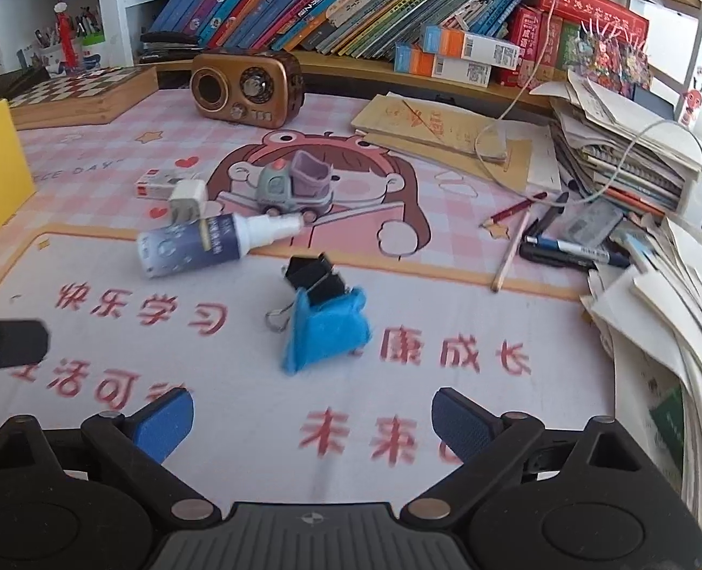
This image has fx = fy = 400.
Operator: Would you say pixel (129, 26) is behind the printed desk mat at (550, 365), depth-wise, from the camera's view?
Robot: yes
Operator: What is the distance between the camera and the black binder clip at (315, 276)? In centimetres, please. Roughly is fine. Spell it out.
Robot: twenty-three centimetres
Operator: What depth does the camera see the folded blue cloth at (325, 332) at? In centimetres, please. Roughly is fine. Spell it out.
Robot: twenty-one centimetres
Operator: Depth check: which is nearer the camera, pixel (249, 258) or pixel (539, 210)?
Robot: pixel (249, 258)
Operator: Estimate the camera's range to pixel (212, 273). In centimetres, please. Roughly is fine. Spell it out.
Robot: twenty-seven centimetres
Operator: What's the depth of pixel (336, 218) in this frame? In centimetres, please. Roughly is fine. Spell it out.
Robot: thirty-three centimetres
